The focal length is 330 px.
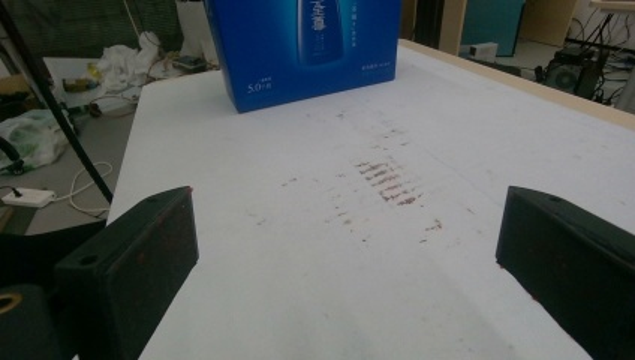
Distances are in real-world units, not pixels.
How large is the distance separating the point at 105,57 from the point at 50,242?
9.095ft

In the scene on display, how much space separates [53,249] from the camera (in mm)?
405

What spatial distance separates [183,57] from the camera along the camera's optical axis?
8.472ft

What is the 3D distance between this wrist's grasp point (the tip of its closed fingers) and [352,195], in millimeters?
184

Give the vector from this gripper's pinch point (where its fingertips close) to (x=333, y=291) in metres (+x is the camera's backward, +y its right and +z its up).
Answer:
(-0.103, 0.002, -0.068)

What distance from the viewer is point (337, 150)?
362 millimetres

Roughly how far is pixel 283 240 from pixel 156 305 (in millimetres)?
190

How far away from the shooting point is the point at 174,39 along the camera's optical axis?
2848 millimetres

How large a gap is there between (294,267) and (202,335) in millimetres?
72

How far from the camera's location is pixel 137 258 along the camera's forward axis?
0.06m

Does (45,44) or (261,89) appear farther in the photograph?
(45,44)

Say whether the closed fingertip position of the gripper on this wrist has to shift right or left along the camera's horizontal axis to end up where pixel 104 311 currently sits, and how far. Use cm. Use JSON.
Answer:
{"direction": "left", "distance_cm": 4.5}

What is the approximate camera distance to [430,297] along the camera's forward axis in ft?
0.67

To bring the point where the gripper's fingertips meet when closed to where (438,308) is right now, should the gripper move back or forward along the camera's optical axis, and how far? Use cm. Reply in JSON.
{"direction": "forward", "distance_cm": 8.5}

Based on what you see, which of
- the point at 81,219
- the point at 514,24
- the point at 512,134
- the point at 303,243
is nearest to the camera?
the point at 303,243

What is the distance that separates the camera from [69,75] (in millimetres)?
2739

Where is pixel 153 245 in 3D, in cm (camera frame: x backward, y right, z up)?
(-6.9, -3.5, -1.4)

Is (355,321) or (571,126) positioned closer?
(355,321)

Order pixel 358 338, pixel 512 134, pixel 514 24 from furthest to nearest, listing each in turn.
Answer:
pixel 514 24
pixel 512 134
pixel 358 338

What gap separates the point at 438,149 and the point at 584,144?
0.466 feet

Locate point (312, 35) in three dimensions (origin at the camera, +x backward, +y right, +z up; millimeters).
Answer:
(-447, -7, 198)

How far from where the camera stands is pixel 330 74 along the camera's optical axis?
1.592 ft

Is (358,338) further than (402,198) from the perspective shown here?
No

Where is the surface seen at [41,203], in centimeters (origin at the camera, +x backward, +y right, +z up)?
(-178.6, -152.3, -13.1)

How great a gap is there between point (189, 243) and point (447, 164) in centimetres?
28.6

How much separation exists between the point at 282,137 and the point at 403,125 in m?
0.15

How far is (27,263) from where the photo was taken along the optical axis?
0.39 m
